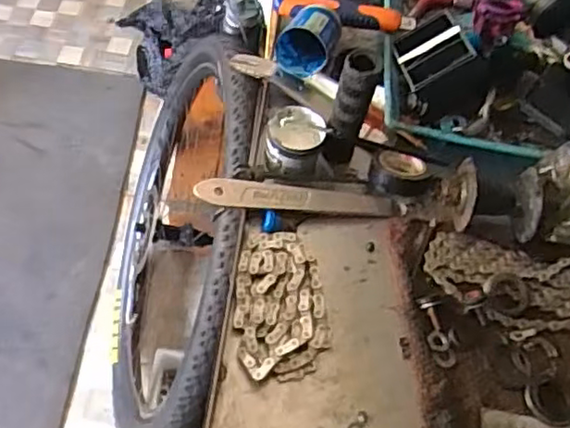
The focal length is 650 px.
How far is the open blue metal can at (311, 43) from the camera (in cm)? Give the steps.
Edge pixels: (325, 8), (288, 75)
Real span ≈ 8.2 cm
Apparent span = √((325 - 288)² + (75 - 8)²) = 77 px
Depth = focal length × real span / apparent span = 650 × 8.2 / 77 = 69.2 cm
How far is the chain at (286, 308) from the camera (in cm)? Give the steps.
Edge pixels: (261, 231), (282, 380)
Real span ≈ 12.7 cm
Apparent span = √((282 - 261)² + (380 - 231)²) = 150 px
Depth = focal length × real span / apparent span = 650 × 12.7 / 150 = 55.0 cm
